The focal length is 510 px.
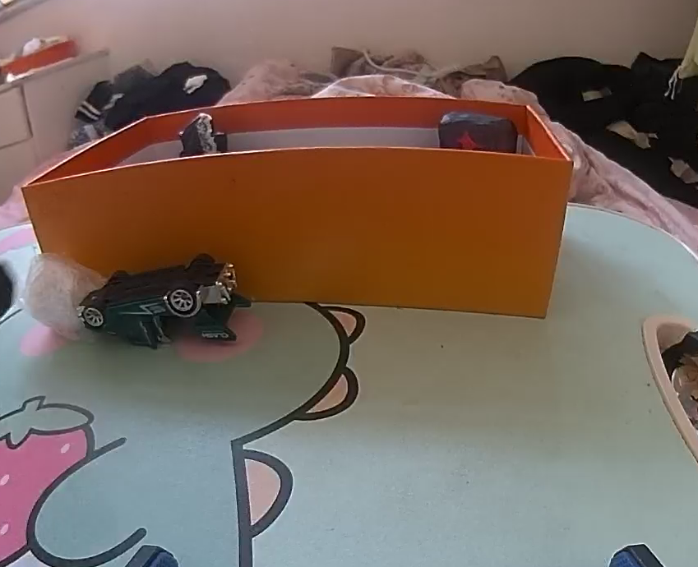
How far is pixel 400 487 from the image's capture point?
0.140 m

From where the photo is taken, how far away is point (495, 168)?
17.7cm

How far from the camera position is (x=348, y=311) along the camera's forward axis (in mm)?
225

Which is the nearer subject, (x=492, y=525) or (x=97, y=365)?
(x=492, y=525)

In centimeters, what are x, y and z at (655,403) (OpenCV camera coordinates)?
(11.8, 4.1, 16.7)

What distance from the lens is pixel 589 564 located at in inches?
4.41

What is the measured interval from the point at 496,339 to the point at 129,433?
0.148 meters

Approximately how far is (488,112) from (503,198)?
0.129m

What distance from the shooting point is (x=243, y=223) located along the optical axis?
21.2 cm

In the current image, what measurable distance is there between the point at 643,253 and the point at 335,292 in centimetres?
19.6

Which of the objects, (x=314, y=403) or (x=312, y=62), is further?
(x=312, y=62)

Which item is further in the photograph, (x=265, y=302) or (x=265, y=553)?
(x=265, y=302)

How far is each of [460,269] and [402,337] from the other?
37 millimetres

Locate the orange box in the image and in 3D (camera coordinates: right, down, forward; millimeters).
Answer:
(312,235), at (-15, -20, 211)

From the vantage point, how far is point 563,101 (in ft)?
3.624

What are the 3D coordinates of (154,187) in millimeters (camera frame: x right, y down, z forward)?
(-83, -45, 207)

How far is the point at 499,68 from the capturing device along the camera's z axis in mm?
1130

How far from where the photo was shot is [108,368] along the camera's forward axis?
0.196 metres
